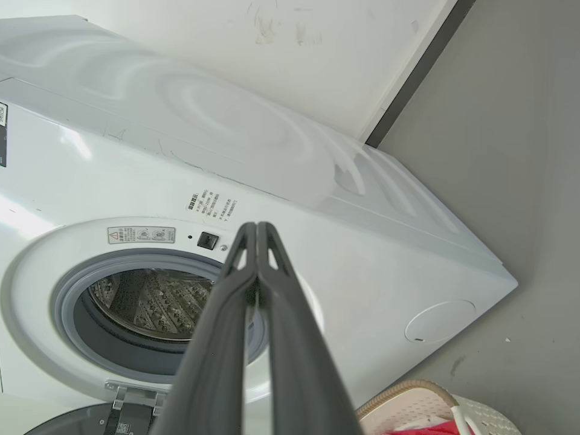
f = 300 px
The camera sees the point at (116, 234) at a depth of 34.2 centimeters.
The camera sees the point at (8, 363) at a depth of 44.0 centimeters.
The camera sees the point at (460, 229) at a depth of 58.1 centimeters.
